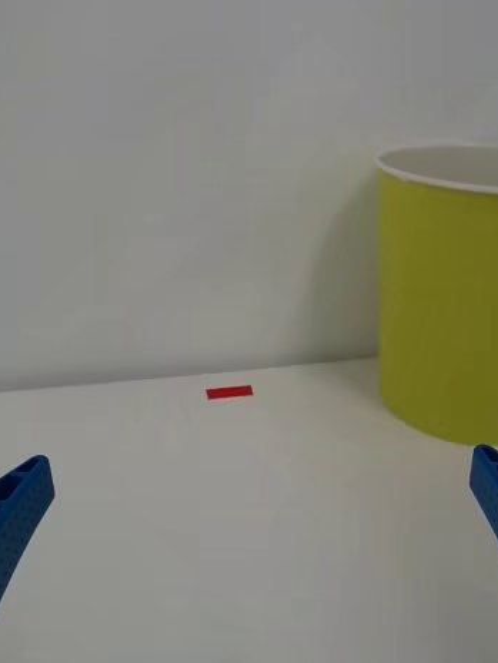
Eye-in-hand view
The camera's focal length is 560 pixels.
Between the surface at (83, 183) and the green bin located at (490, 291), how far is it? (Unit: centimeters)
Approximately 35.7 centimeters

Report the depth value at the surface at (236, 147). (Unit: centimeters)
Approximately 50.8 centimeters

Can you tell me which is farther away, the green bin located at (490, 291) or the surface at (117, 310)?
The surface at (117, 310)

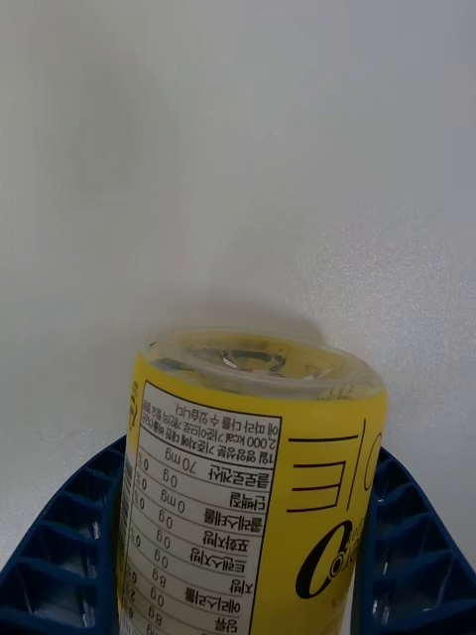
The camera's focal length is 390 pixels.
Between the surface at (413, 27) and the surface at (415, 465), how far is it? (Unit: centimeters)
Approximately 13.4 centimeters

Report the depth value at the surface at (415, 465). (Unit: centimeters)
Approximately 12.4 centimeters

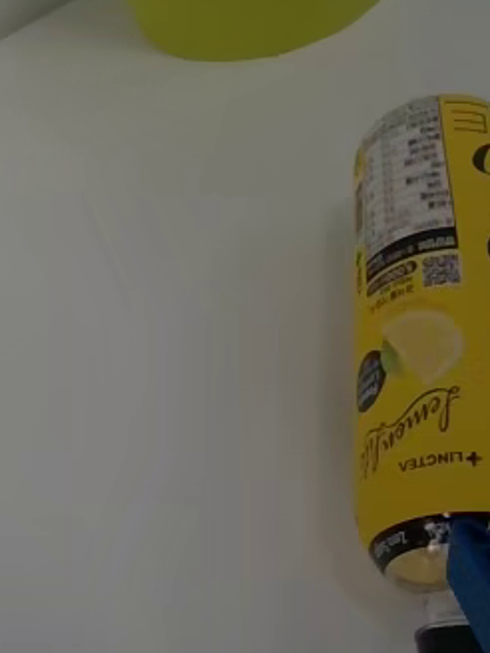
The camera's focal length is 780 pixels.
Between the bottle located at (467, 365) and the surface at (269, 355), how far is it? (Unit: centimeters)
Approximately 9.6 centimeters

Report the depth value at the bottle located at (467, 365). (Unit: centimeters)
Approximately 22.4 centimeters

